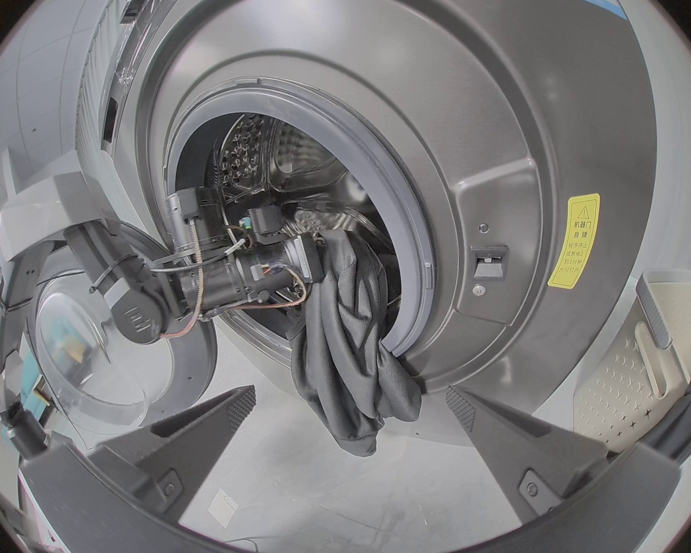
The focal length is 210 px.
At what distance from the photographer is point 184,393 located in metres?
0.316

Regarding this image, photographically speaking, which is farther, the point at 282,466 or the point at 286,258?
the point at 282,466

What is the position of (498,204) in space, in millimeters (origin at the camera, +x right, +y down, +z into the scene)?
(77, -37, 87)

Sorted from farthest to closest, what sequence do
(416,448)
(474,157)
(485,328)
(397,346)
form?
1. (416,448)
2. (397,346)
3. (485,328)
4. (474,157)

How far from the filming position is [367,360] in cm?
20.1

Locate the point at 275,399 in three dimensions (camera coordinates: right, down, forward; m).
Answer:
(-0.217, 0.381, 0.562)

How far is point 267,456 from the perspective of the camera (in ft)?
1.367

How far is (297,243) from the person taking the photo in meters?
0.208

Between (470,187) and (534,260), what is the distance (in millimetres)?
55

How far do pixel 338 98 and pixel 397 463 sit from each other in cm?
56.6

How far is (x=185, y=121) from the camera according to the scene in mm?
121

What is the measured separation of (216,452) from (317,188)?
47.3cm

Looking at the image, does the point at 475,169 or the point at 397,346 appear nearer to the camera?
the point at 475,169

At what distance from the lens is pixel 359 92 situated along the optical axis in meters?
0.083

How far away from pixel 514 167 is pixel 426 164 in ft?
0.141

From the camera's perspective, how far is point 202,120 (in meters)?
0.115

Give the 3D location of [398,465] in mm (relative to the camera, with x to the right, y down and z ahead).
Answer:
(114, 404, 336)

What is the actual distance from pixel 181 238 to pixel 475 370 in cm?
30.0

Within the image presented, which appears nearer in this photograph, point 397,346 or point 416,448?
point 397,346

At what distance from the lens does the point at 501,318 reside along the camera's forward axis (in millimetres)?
123

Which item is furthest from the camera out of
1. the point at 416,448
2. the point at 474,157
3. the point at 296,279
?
the point at 416,448

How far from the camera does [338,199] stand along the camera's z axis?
1.457 ft

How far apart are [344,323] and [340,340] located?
1.8 cm
